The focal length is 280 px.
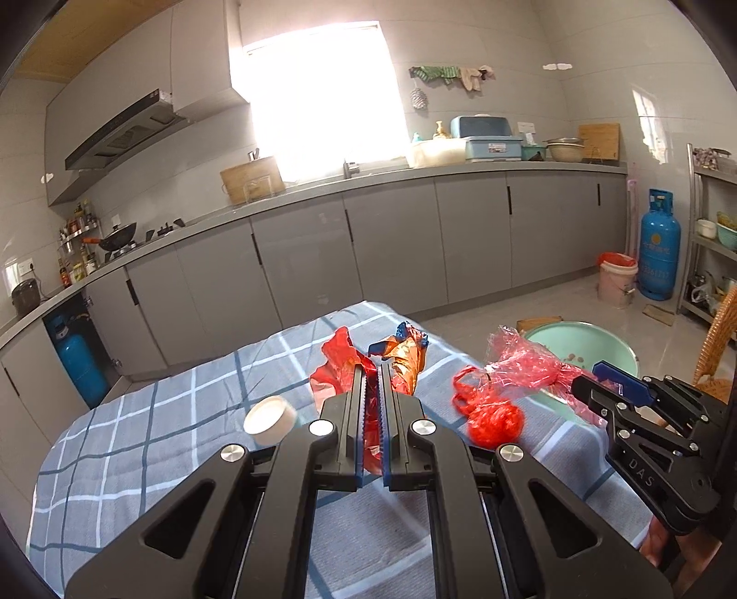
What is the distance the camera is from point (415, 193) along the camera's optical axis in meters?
1.20

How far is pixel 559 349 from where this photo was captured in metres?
0.44

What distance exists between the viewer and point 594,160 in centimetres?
142.3

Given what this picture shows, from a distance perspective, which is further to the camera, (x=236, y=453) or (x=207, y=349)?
(x=207, y=349)

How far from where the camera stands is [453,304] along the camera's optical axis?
57.41 inches

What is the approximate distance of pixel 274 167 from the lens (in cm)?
143.4

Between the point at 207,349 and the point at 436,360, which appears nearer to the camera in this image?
the point at 436,360

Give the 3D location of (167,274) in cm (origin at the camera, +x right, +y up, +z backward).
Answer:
(-101.1, 14.1, -116.2)

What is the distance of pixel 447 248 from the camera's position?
4.345 feet

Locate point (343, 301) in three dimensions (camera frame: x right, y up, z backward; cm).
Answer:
(-12.1, 0.7, -135.7)

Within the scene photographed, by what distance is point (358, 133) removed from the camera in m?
1.54

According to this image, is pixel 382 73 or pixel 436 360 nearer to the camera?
pixel 436 360

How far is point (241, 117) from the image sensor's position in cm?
137.7

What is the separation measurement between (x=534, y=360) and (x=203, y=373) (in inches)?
21.76

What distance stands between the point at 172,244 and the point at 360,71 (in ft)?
4.97

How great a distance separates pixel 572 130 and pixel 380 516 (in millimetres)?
2786

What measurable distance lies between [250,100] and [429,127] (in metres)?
1.17

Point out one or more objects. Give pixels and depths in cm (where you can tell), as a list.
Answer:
- net ball (492, 419)
- checked tablecloth (138, 443)
- bag (521, 360): 17.8 cm
